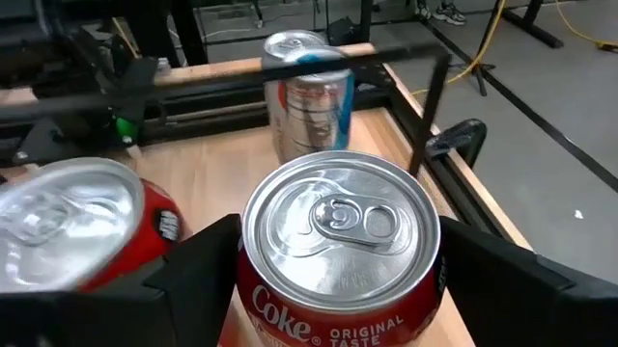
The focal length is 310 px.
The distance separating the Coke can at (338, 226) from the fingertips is 2.3 cm.
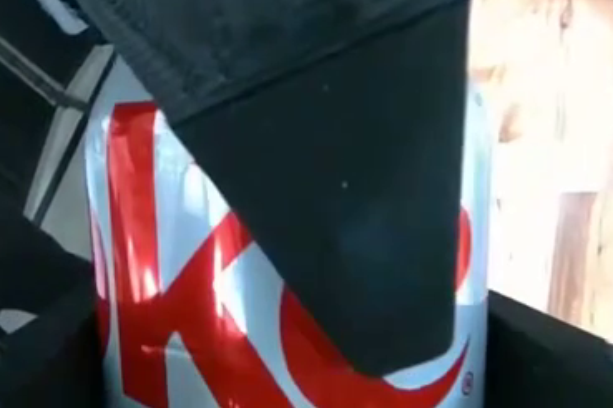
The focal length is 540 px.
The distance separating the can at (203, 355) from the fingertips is 4.2 cm.
